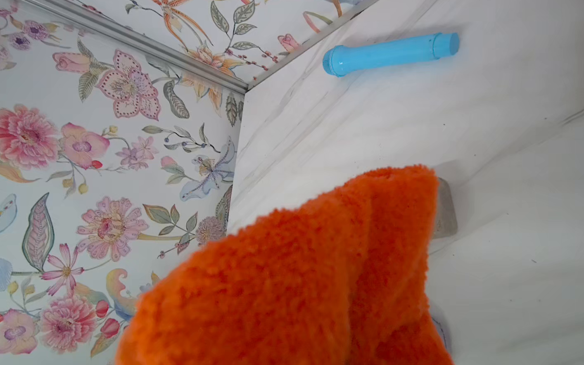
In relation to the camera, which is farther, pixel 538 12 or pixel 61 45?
pixel 61 45

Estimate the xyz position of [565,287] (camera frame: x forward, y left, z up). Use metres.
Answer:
(0.234, -0.244, -0.087)

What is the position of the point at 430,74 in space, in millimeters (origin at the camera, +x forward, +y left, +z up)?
(380, -192, 139)

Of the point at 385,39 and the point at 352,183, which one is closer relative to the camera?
the point at 352,183

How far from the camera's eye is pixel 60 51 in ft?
2.272

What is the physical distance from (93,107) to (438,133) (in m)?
0.790

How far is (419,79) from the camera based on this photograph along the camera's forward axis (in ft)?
1.289

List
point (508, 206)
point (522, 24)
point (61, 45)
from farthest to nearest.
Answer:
point (61, 45)
point (522, 24)
point (508, 206)

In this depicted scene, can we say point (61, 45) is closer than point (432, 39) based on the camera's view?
No

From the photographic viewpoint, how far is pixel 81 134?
70.6cm

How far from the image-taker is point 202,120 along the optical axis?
2.906 ft

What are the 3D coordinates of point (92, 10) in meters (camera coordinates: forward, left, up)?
(0.695, 0.478, 0.384)

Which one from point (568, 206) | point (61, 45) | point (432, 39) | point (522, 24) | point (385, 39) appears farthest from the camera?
point (61, 45)

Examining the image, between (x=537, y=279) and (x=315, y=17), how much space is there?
581 millimetres

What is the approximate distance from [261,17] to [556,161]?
601 mm

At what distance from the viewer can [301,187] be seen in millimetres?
568

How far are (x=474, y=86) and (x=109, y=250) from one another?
83.9 cm

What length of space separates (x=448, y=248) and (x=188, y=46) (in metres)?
0.782

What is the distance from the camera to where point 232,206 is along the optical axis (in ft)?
2.702

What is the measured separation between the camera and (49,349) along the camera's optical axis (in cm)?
64.3

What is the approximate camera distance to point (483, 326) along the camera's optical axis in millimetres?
276

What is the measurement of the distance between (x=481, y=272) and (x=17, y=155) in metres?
0.897

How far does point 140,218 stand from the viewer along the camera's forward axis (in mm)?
771
